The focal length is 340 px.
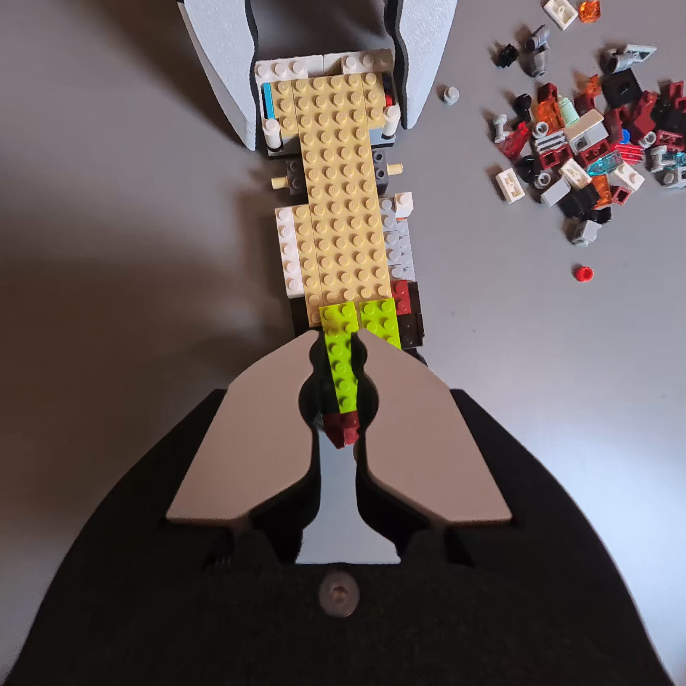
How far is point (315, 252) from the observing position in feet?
0.517

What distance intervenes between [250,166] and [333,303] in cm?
8.6

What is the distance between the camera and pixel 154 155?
173 mm

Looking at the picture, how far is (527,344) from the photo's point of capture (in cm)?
18.5

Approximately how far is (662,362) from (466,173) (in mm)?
151

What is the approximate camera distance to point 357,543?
17.6 cm

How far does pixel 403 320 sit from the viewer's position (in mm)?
162

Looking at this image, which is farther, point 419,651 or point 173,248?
point 173,248

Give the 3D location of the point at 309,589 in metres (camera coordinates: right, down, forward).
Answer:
(-0.005, 0.036, 0.048)

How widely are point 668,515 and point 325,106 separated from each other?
28.1 centimetres

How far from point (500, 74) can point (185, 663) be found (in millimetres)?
254

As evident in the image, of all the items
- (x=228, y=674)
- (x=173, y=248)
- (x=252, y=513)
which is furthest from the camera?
(x=173, y=248)

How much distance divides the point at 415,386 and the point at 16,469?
201 millimetres

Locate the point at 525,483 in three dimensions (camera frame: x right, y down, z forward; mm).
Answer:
(37, 29, 69)

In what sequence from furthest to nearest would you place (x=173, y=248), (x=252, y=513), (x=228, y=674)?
(x=173, y=248) > (x=252, y=513) > (x=228, y=674)

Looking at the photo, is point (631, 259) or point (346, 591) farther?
point (631, 259)

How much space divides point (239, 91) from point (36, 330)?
14.8cm

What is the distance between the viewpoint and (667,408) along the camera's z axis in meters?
0.189

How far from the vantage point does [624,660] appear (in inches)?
1.77

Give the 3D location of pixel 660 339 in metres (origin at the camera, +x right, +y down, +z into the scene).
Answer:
(0.176, -0.002, 0.190)

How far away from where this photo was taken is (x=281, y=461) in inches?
2.88

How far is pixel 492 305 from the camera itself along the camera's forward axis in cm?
18.4
